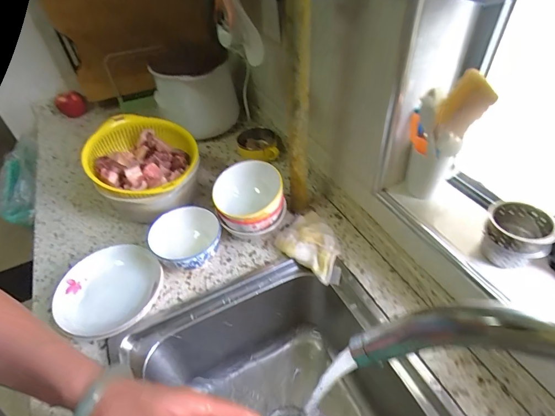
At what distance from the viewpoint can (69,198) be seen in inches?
30.71

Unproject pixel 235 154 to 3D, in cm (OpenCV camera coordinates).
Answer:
(-10.5, -13.6, 85.8)

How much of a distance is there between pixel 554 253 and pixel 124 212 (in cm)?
74.9

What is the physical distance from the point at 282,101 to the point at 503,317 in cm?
70.2

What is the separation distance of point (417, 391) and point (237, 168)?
44.2 cm

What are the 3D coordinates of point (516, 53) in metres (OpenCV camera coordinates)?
(0.346, -0.224, 0.493)

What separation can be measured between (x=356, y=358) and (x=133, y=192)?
0.507 meters

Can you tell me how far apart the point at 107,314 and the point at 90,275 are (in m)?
0.079

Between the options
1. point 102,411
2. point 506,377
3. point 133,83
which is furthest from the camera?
point 133,83

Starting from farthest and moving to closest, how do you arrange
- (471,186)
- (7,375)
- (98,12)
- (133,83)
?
(133,83) > (98,12) > (471,186) > (7,375)

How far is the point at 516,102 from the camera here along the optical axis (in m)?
0.591

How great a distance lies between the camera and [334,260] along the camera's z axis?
0.599 metres

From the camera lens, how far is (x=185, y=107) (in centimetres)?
87.0

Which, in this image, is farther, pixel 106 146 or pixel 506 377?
pixel 106 146

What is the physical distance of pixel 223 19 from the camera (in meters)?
0.563

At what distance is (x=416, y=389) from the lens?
463 millimetres

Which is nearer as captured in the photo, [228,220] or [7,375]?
[7,375]

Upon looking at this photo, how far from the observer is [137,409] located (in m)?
0.265

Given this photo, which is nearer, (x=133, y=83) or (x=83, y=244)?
(x=83, y=244)

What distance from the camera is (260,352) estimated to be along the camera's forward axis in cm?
70.0

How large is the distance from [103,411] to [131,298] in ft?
1.107

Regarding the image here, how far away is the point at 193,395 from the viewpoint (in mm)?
287

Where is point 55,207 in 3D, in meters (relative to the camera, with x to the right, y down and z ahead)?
(-0.497, -0.002, 0.761)
